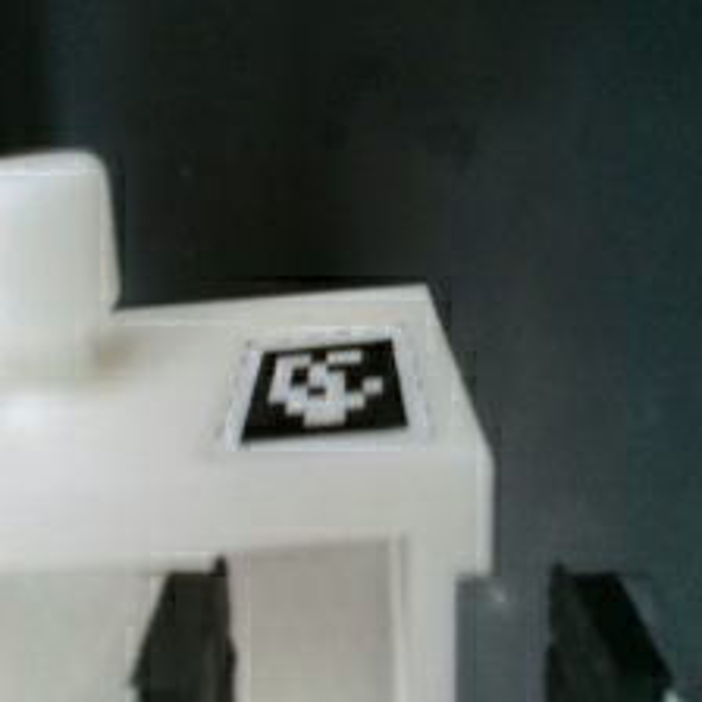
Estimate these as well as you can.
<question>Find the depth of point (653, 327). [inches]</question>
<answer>6 inches.</answer>
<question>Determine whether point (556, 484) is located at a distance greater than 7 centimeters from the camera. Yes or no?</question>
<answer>Yes.</answer>
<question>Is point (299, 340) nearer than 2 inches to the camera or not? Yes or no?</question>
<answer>No.</answer>
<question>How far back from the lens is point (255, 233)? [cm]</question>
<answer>14 centimeters.</answer>
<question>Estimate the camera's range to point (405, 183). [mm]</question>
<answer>136 millimeters.</answer>
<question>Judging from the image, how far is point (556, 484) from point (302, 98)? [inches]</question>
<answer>4 inches.</answer>
